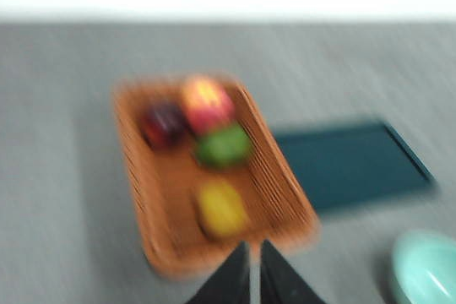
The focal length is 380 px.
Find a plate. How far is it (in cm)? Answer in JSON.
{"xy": [350, 164], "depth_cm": 60.6}
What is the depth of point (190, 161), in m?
0.54
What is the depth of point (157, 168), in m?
0.52
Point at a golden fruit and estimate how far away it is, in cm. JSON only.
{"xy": [222, 209], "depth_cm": 43.8}
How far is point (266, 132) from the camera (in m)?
0.53
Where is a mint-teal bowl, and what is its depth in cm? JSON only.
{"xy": [452, 290], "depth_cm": 46.8}
